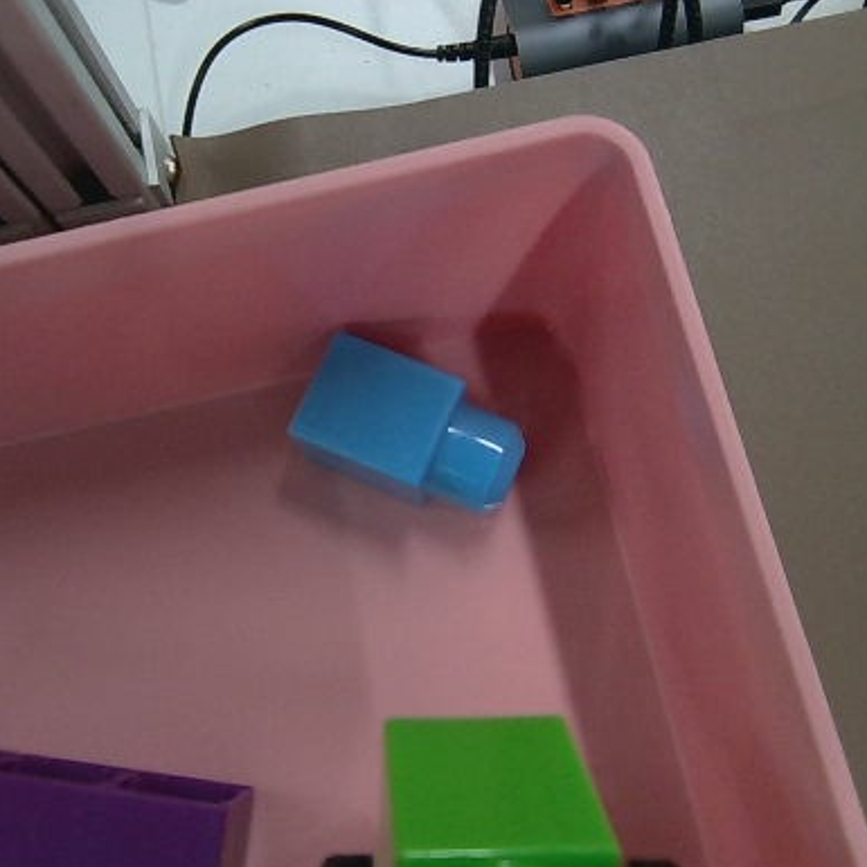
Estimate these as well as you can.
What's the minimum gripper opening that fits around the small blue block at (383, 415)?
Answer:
3.3 cm
